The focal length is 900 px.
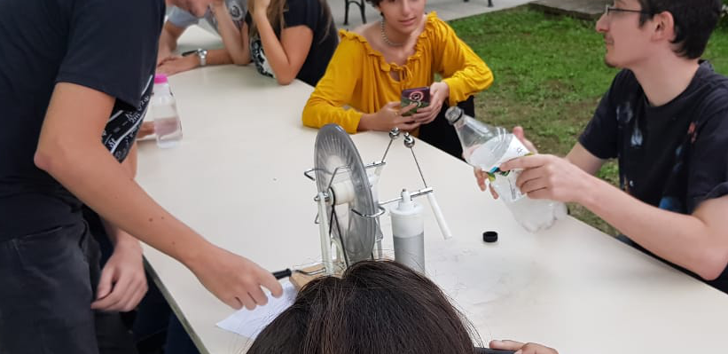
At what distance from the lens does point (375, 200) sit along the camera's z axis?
1.67 meters

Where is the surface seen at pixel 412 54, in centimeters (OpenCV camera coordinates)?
(17, -42, 309)

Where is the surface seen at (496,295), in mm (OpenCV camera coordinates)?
(260, 232, 1754)

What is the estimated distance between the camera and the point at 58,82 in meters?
1.51

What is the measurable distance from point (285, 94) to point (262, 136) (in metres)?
0.50

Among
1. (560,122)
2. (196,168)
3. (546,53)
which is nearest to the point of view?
(196,168)

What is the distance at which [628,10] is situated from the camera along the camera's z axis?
200 centimetres

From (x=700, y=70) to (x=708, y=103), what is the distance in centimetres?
15

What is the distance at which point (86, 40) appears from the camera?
1509 millimetres

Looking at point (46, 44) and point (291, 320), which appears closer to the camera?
point (291, 320)

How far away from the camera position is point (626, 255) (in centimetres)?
185

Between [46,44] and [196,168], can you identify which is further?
[196,168]

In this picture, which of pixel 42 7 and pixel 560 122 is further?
pixel 560 122

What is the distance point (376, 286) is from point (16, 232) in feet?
3.44

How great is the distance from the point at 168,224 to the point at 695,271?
99 cm

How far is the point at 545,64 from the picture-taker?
6.26 metres

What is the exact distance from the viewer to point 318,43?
3.61 m

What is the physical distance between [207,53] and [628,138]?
2.20 m

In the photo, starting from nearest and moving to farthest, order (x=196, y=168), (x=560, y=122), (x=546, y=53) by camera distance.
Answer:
(x=196, y=168), (x=560, y=122), (x=546, y=53)

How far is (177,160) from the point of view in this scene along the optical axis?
2.76m

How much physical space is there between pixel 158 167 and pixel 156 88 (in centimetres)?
34

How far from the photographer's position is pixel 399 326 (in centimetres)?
83

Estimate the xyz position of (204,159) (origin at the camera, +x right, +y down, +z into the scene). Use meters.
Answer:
(-0.48, -0.05, 2.75)
